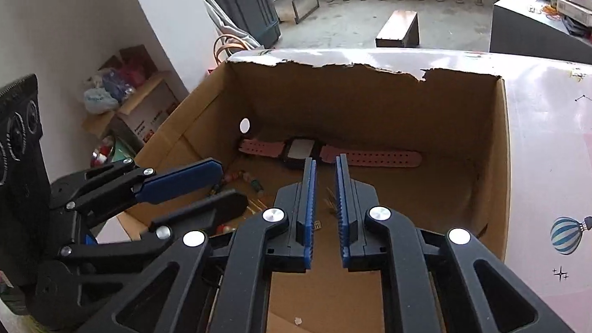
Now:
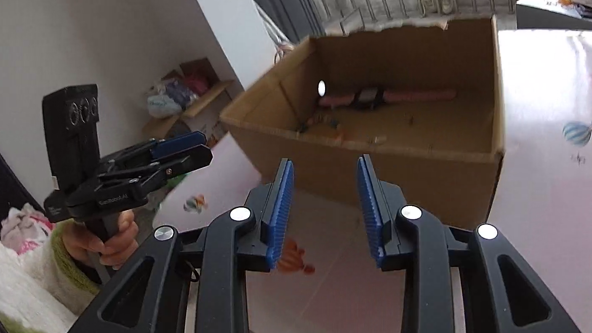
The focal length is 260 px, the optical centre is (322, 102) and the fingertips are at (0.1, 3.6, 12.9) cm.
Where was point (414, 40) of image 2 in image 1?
[370, 85]
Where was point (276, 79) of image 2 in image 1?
[176, 132]
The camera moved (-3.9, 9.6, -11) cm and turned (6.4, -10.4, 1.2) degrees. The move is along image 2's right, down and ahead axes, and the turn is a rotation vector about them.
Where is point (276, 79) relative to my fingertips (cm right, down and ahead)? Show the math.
Same point in image 1: (176, 132)
Lens distortion: noticeable, but triangulation still works here
Without the rotation = (176, 132) rotated by (-6.4, 10.4, -1.2) degrees = (232, 161)
Parallax in y = 161 - 79 = 82 px
Pixels from centre = 161 - 102 = 59 px
Depth = (focal length × move down - pixels from centre × move ahead) / parallax = (260 × 9.6 - 59 × (-11)) / 82 = (2496 - (-649)) / 82 = 3145 / 82 = 38.4 cm
Right of the camera ≈ -7.0 cm
Down from the camera ≈ -3.5 cm
From the fingertips = (right, down, depth) - fingertips = (-7.0, -3.5, 38.4) - (0.1, 3.6, 12.9) = (-7.1, -7.1, 25.5) cm
Between the fingers? no
